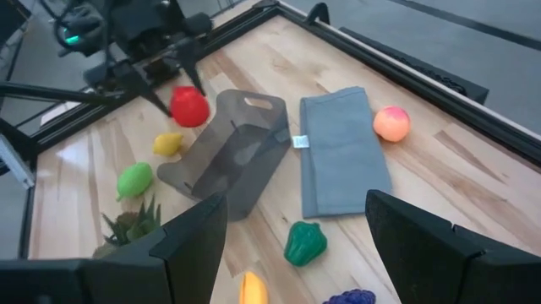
To push the pink-orange peach toward the gripper, which side of it should your hand go on, right or left, as seen from the camera?
A: right B: left
Answer: A
Once the photo is flipped left to right, which side of the frame holds the pink-orange peach, left or right?
A: right B: left
Answer: B
